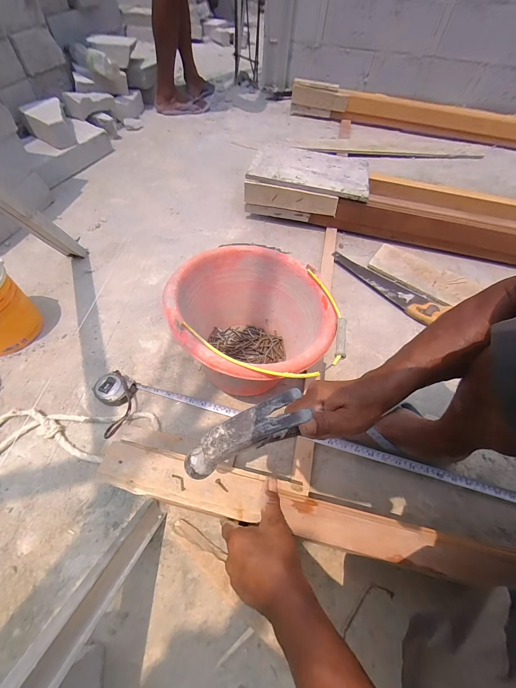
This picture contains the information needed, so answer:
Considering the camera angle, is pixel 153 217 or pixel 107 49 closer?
pixel 153 217

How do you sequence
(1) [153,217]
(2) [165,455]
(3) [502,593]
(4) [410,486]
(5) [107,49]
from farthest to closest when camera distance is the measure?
1. (5) [107,49]
2. (1) [153,217]
3. (4) [410,486]
4. (2) [165,455]
5. (3) [502,593]

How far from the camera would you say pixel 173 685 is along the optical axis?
357mm

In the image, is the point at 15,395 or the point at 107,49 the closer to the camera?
the point at 15,395

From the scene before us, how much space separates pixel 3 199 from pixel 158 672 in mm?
794

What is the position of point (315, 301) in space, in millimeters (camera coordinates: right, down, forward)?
(106, -79, 517)

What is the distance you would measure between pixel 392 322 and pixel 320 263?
26.9 cm

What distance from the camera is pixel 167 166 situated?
3.717 feet

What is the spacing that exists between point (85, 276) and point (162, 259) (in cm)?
20.7

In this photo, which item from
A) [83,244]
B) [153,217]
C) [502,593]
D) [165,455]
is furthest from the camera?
[153,217]

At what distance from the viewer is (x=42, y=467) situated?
0.484 m

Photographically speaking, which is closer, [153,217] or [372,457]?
[372,457]

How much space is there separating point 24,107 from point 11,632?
1.516m

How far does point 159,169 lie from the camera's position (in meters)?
1.104

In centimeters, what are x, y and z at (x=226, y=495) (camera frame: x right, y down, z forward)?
(-4.1, 19.8, 36.3)

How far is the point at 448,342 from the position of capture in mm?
326

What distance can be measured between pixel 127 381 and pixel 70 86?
142.5 cm

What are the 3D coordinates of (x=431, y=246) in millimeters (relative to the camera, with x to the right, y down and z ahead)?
(554, -313, 890)

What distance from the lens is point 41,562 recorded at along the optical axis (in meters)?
0.415

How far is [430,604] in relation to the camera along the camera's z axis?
0.413 meters

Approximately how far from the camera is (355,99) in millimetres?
1404

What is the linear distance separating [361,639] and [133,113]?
6.574 ft

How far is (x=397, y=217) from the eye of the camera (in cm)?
83.3
